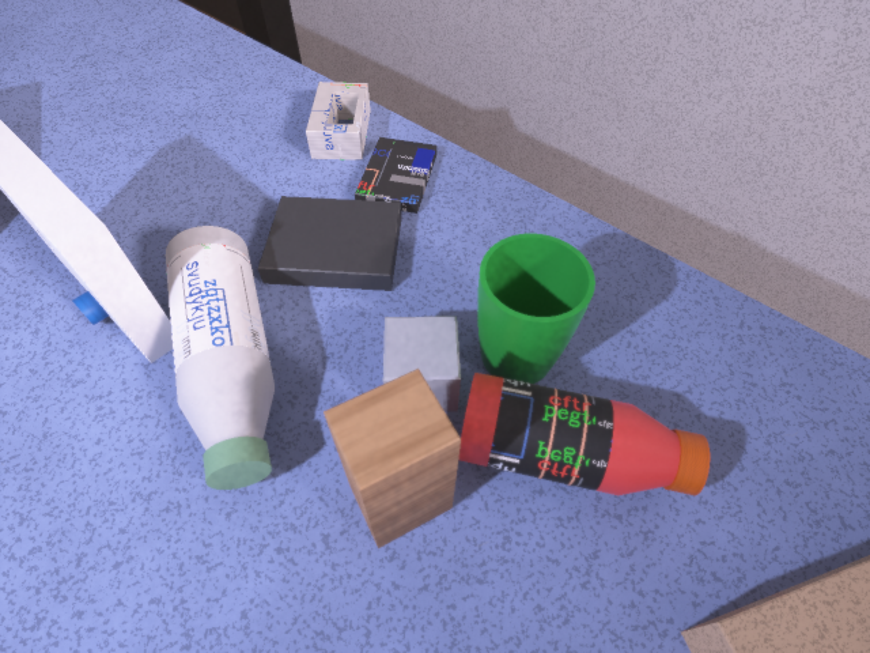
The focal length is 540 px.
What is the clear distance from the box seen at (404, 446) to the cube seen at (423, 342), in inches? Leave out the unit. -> 0.9
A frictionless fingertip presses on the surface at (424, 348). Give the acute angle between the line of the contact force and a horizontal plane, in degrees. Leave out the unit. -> 90
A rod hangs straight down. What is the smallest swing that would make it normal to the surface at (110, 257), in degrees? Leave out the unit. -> 90
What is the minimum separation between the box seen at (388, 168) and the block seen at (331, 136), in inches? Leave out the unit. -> 0.4
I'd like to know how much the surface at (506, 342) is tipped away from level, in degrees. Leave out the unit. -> 86
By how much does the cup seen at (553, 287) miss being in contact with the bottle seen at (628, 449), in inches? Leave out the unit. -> 0.4
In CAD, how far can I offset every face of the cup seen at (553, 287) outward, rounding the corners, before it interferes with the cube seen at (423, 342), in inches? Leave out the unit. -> 0.4
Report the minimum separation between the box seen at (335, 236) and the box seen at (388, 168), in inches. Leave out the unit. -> 0.3
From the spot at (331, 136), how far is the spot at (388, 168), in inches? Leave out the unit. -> 2.0
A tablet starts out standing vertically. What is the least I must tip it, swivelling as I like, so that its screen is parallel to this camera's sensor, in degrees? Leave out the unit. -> 55
